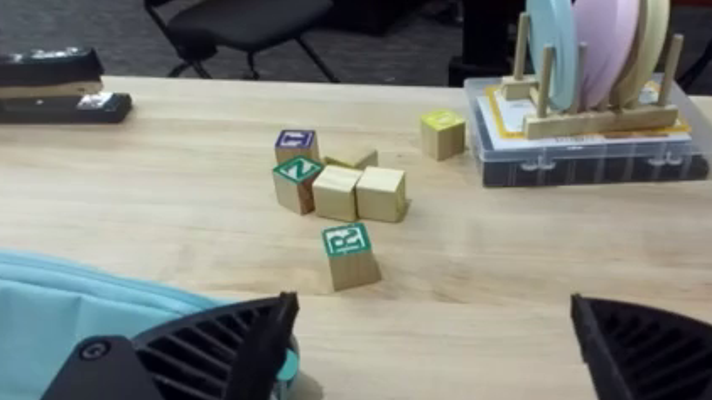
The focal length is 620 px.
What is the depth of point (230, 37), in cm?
170.9
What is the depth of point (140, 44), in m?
2.75
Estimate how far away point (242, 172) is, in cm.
51.8
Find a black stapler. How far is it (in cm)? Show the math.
Position in the image: (37, 88)
Endpoints: (26, 54), (26, 122)
Size in pixels = 122 − 54 = 68 px
True size ≈ 6.1 cm
Distance = focal length × true size / size in pixels = 620 × 6.1 / 68 = 55.6 cm
